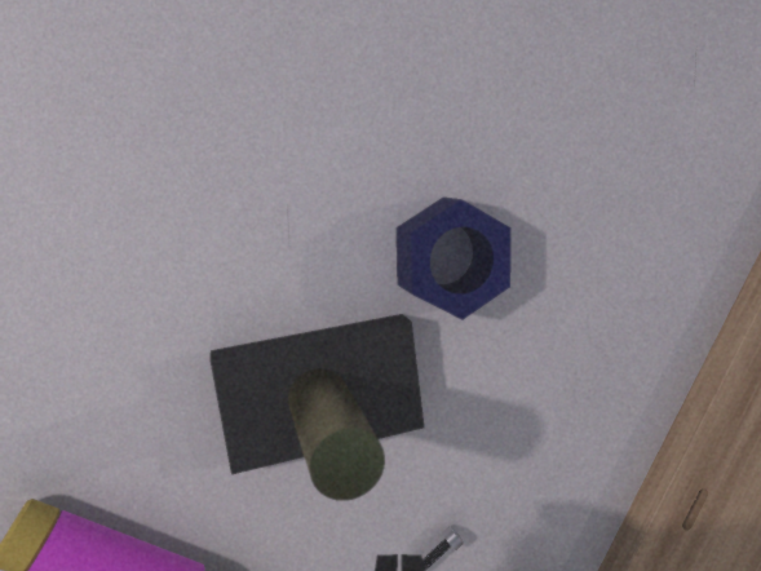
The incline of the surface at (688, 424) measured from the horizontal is 90 deg.
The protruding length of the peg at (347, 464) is 1.8 inches.
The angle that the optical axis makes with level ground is 73 deg.
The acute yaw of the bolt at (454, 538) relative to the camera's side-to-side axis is 38 deg.
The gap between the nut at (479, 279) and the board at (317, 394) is 0.3 inches.
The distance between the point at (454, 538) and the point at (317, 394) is 3.4 inches.
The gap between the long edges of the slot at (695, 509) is 0.2 inches.
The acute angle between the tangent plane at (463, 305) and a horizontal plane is 0 deg.
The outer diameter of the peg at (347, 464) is 0.7 inches.
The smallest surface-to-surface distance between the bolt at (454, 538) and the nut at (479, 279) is 3.0 inches.
